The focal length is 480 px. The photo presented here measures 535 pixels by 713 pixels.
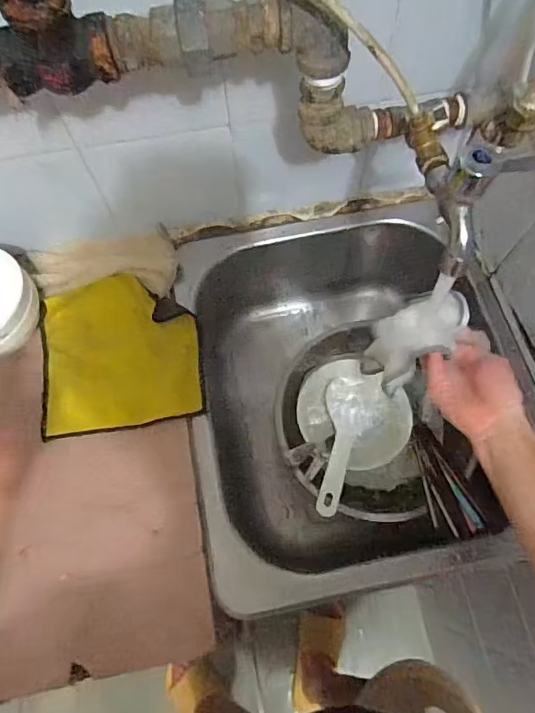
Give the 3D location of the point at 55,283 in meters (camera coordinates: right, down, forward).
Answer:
(-0.245, -0.084, 0.555)

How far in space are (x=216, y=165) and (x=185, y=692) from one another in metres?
1.048

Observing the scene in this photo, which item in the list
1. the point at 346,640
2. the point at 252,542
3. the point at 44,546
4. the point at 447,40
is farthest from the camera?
the point at 346,640

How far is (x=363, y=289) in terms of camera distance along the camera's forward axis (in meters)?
0.692

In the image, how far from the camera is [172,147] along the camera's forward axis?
0.481m

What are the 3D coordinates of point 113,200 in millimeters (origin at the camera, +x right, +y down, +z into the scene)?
(-173, -175, 537)

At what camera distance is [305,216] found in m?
0.597

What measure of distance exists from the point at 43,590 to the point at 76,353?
9.18 inches

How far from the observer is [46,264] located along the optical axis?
56.5 centimetres

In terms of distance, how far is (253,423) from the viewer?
645 mm

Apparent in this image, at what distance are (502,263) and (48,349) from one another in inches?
19.77

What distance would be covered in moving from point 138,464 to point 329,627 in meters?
0.803

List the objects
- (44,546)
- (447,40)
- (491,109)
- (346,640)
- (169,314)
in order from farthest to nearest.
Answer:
(346,640) > (169,314) > (44,546) > (447,40) > (491,109)

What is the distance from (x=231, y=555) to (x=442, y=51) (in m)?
0.505

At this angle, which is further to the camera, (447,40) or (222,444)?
(222,444)

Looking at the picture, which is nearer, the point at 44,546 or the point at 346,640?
the point at 44,546

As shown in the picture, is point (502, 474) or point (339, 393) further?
point (339, 393)

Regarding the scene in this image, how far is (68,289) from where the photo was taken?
0.553 meters

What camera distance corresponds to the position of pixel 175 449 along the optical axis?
0.502 meters

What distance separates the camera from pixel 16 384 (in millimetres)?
521

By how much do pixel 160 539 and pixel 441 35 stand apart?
52.9cm

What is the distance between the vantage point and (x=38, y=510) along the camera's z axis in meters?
0.479

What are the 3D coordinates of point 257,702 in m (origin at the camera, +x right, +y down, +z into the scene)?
(-0.021, 0.728, 1.038)
